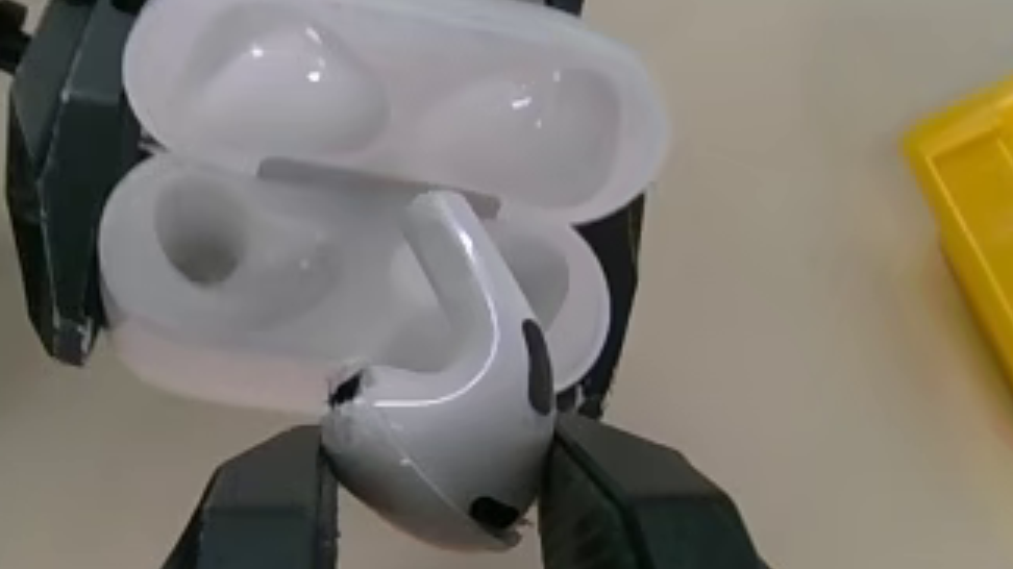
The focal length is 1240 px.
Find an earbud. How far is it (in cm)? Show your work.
Location: (442, 451)
Edge pixels: (399, 526), (506, 266)
Size in the image = √((506 - 399)² + (526 - 266)²) = 281 px
Real size ≈ 2.3 cm
Distance = focal length · real size / size in the image = 1240 · 2.3 / 281 = 10.1 cm
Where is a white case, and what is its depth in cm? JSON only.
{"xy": [311, 92], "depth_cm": 12.0}
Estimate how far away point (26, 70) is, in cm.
15.5
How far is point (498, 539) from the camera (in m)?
0.10
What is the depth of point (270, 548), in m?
0.07
